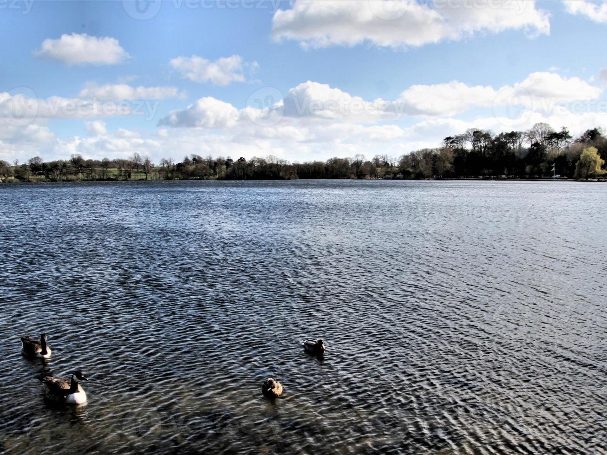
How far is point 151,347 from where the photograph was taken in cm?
1357

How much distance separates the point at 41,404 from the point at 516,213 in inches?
2049

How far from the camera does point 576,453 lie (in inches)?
360

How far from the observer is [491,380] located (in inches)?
476

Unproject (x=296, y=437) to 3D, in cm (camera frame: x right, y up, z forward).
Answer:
(-15, -422, 947)

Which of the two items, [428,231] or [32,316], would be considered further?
[428,231]

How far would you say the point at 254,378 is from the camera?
38.9 ft

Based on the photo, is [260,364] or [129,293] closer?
[260,364]

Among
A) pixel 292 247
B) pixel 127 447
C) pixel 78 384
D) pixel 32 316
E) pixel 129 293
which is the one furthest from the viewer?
pixel 292 247

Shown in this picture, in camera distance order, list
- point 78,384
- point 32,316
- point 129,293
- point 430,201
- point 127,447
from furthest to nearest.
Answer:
point 430,201 > point 129,293 > point 32,316 > point 78,384 > point 127,447

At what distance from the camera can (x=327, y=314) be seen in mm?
16793

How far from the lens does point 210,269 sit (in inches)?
935

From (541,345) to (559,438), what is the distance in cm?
512

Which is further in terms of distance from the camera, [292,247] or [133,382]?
[292,247]

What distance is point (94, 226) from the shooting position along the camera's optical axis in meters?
43.4

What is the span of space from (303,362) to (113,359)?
5.17 metres

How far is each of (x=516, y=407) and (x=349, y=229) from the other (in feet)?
99.1

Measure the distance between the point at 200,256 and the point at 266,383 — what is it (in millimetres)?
17336

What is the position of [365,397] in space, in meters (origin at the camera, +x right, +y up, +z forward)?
(1.45, -3.98, 11.04)

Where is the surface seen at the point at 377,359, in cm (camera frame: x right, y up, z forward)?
(205, -366, 1311)

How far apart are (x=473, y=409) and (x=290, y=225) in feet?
109

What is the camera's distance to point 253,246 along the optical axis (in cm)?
3135

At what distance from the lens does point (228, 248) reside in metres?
30.5
